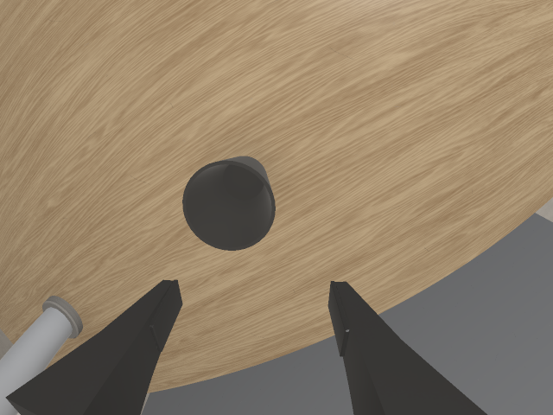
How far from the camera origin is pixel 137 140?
303 mm

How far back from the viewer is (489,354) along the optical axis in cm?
38.9

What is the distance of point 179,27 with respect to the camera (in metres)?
0.260

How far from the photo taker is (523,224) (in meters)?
0.583

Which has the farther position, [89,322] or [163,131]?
[89,322]

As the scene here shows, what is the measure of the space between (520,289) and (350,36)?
2.048 feet

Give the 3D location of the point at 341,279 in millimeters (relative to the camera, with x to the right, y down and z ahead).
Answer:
(86, 95, 358)

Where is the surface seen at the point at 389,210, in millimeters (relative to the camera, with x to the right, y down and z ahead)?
(137, 4, 326)

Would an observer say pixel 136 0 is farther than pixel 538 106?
No

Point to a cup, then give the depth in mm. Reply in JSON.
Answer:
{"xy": [230, 203], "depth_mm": 304}

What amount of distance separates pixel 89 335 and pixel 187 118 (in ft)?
1.456

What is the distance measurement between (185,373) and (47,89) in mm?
510

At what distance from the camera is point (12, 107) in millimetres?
282

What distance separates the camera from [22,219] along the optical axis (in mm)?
342

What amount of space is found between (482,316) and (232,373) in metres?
0.708

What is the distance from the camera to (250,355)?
408 millimetres

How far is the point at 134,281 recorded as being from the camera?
0.367 meters

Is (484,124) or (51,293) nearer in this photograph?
(484,124)
